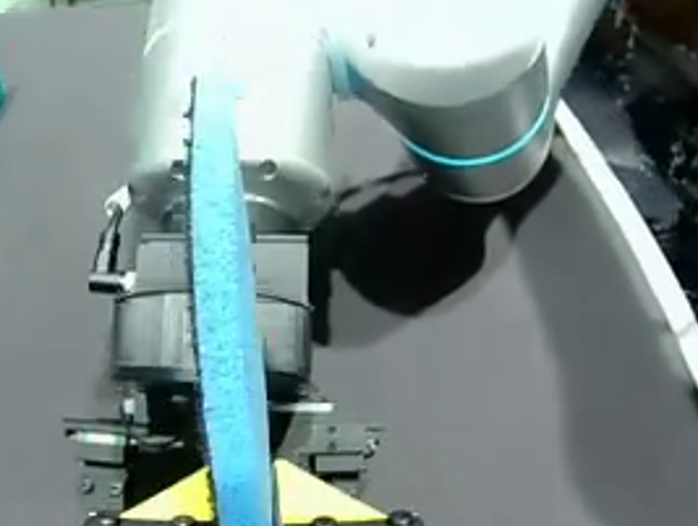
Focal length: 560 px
point 584,95 z distance from camera: 221.2cm
point 24,467 ↔ point 328,247 distance: 25.8cm
sensor-to-point 24,467 distance: 26.2cm
depth at point 40,184: 41.3cm
viewer distance to point 328,247: 40.9cm
camera-nearest of point 19,66 and point 385,451: Point 385,451
